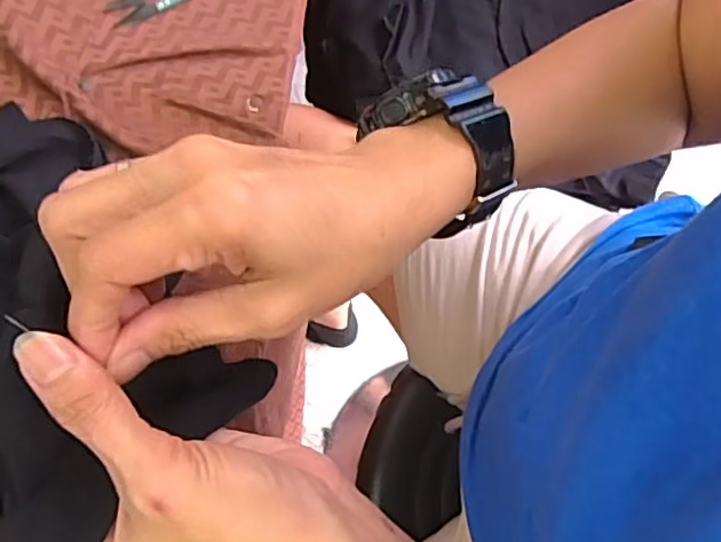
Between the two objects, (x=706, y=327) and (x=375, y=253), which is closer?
(x=375, y=253)

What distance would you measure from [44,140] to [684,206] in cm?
47.0

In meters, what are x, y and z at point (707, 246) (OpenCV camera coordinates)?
(0.139, -0.010, 0.269)

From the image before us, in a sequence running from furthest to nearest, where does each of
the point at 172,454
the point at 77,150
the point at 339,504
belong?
the point at 77,150
the point at 339,504
the point at 172,454

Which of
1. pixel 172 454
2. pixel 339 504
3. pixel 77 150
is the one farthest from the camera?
pixel 77 150

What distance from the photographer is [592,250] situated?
51.6cm

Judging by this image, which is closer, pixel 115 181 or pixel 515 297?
pixel 115 181

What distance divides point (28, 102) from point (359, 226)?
0.341 m

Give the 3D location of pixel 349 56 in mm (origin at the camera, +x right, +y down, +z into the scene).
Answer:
(-10, -196, 607)

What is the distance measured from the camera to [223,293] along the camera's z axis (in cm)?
23.5

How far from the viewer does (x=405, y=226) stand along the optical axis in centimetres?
24.6

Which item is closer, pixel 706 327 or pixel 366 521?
pixel 366 521

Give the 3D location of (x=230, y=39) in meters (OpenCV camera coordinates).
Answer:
(-0.096, -0.171, 0.489)

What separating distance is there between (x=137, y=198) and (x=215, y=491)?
9.7 centimetres

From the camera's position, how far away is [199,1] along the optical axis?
497mm

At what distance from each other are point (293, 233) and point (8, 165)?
0.989ft

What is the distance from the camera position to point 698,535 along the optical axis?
24.8 cm

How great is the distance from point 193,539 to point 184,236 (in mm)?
95

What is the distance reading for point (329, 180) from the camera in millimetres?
235

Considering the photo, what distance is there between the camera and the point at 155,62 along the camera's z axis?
1.563 ft

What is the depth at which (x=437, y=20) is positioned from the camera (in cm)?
59.0

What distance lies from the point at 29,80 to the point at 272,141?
0.175m

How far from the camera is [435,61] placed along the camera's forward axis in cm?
58.9
